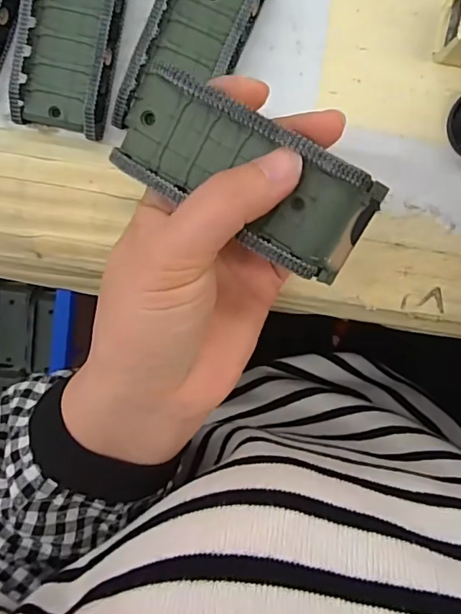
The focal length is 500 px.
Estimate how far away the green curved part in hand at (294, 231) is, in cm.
18.6
